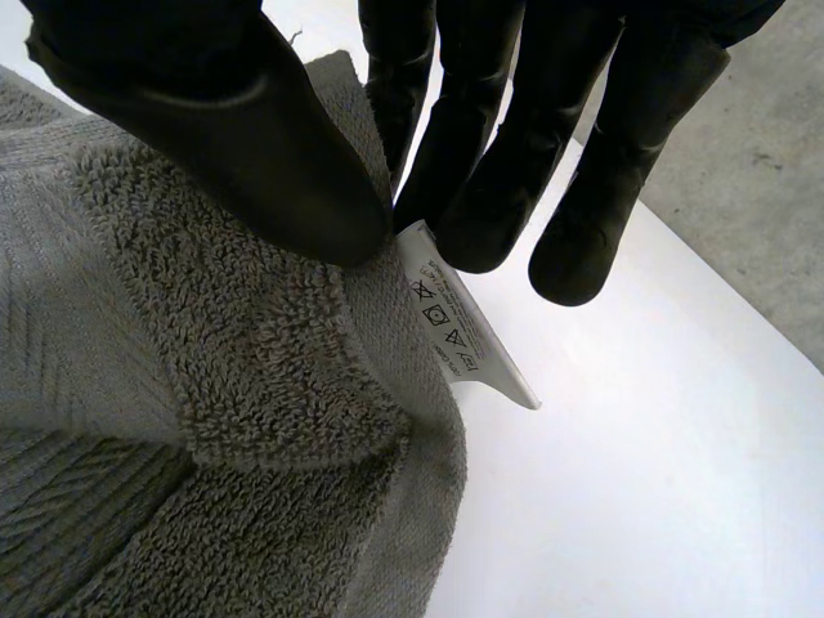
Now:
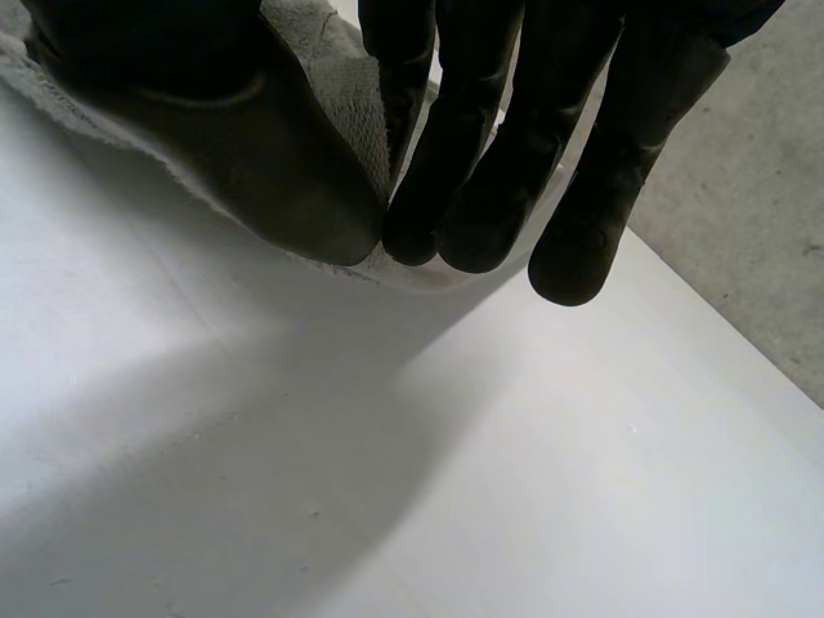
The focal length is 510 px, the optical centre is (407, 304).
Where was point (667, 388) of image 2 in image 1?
[608, 307]
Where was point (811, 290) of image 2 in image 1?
[759, 200]
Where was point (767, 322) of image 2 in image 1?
[717, 235]
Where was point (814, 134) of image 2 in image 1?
[766, 33]
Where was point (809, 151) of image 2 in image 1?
[761, 52]
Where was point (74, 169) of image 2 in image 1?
out of view
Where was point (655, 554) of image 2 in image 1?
[582, 472]
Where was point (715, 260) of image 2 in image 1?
[666, 174]
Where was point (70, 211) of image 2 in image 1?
out of view
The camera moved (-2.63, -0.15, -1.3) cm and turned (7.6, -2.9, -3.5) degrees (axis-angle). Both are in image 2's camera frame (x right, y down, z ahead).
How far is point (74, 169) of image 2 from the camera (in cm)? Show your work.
Match in image 1: out of view, so can't triangulate
Depth by eye ≈ 19.0 cm
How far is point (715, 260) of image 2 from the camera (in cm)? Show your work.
Match in image 1: (666, 174)
Lens distortion: small
Corrected for the turn = (666, 174) rotated by (-7.6, 2.9, 3.5) degrees = (698, 258)
Disparity in x = 698 − 715 = -17 px
Pixels from centre = 698 − 407 = 291 px
Depth = (focal length × move right − pixels from centre × move ahead) / disparity = (510 × (-2.63) − 291 × (-1.3)) / (-17) = (-1341.3 − (-378.3)) / (-17) = -963 / (-17) = 56.6 cm
